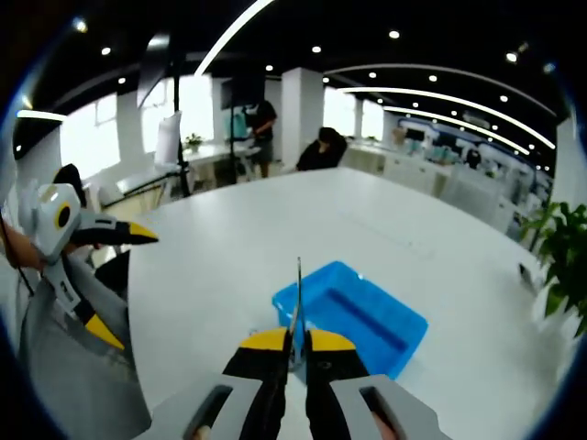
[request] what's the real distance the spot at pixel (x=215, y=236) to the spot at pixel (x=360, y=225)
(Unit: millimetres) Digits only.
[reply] 373
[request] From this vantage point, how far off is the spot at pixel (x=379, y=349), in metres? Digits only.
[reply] 0.207
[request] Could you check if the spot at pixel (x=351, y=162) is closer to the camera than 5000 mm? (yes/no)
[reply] Yes.
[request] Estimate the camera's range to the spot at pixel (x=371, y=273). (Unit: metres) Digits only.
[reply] 0.343
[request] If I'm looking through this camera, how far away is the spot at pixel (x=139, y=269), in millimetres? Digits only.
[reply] 317
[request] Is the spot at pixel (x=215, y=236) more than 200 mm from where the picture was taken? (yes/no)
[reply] Yes.
